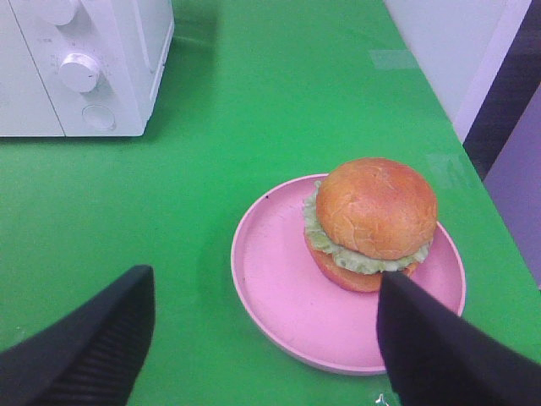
Farther one, pixel 238,103 or pixel 439,335?
pixel 238,103
Give me the depth of pixel 139,20.
approx. 18.9 inches
which is nearer, pixel 254,139 or pixel 295,79
pixel 254,139
Let me know the depth of pixel 263,16.
approx. 29.5 inches
